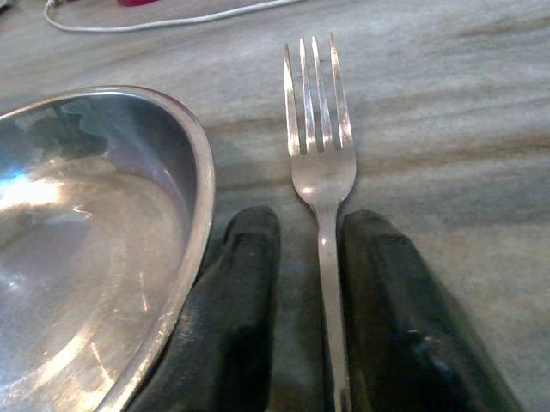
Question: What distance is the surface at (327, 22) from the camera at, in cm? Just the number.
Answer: 18.3

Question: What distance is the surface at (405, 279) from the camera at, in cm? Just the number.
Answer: 7.0

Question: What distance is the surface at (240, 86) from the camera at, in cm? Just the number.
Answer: 16.3

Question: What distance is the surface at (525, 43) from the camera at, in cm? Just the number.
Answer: 13.5

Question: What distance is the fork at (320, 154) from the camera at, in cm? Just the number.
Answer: 12.1

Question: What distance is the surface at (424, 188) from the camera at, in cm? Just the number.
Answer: 10.3

